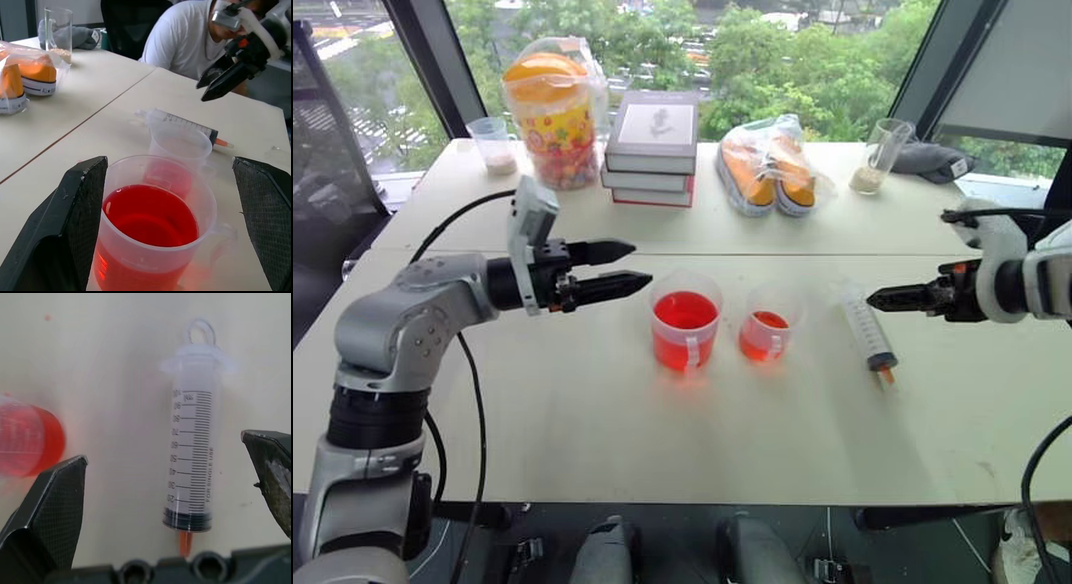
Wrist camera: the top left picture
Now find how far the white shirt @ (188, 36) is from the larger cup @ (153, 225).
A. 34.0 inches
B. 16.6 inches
A
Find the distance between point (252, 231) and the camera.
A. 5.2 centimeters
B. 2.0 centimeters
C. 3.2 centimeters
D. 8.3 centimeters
D
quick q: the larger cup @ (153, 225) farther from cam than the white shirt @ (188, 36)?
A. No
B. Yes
A
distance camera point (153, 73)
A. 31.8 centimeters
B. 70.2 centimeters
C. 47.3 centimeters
B
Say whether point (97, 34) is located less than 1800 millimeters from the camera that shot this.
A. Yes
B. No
A
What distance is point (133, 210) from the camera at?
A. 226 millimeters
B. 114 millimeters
A
